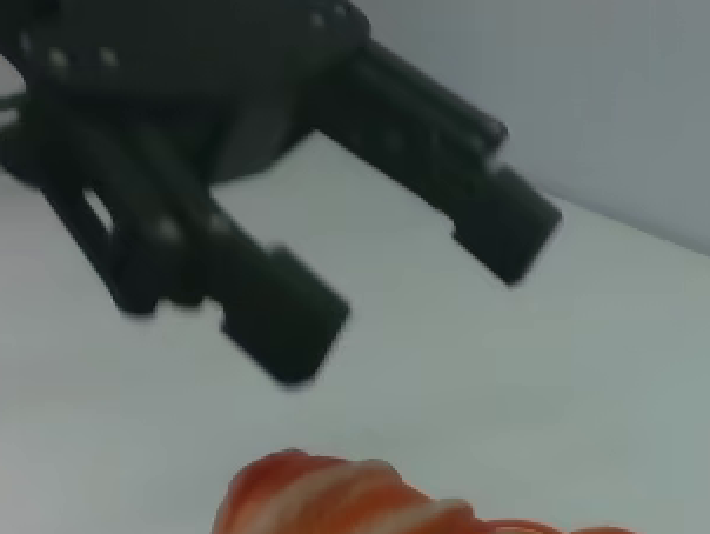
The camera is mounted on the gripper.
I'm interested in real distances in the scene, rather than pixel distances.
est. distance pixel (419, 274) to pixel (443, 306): 1.8 inches
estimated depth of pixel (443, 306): 24.9 inches
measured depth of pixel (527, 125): 31.1 inches
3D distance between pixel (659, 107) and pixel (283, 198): 9.1 inches
